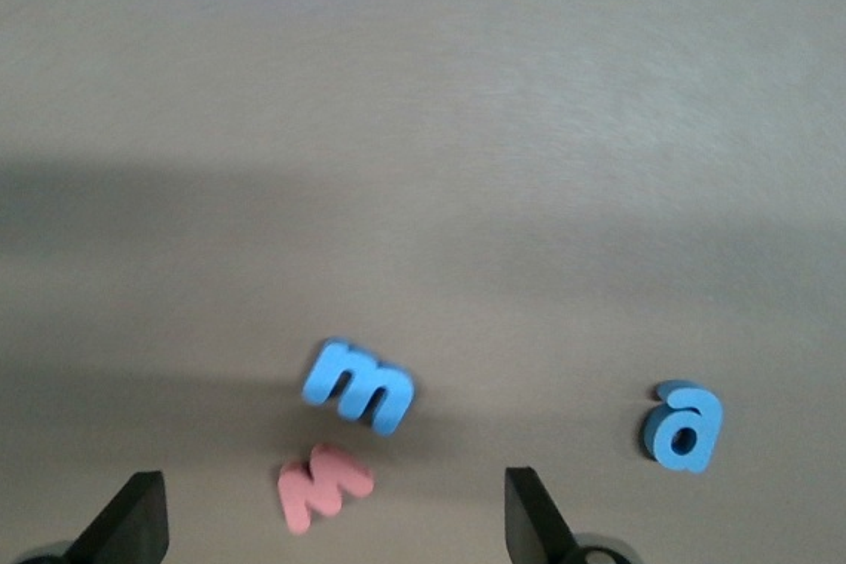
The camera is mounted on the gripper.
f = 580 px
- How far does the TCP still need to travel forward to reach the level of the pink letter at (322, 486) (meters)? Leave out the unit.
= 0.045
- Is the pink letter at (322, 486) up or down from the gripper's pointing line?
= down
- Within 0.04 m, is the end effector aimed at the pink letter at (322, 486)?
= Yes
